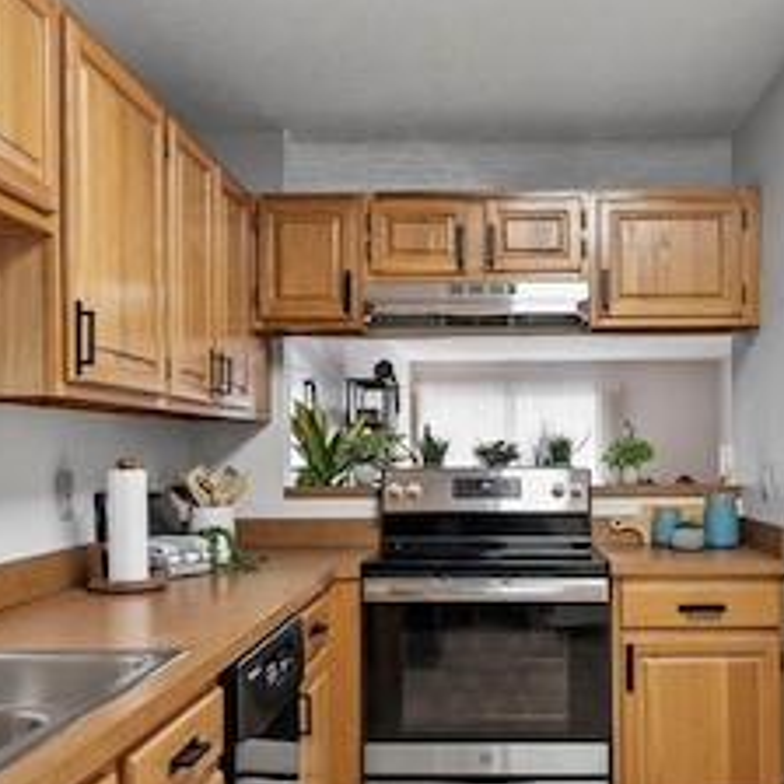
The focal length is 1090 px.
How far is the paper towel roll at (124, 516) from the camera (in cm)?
281.6
